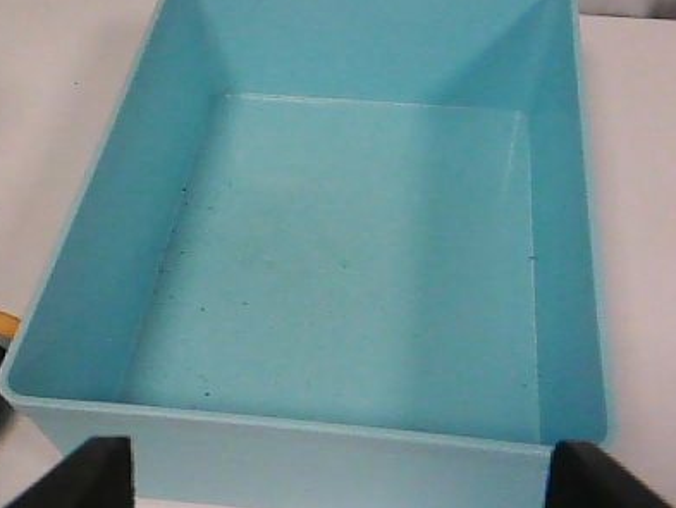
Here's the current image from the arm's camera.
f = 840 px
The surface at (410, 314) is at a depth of 47.1 cm.
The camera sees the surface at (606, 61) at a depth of 60.9 cm.
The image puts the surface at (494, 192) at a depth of 53.4 cm.
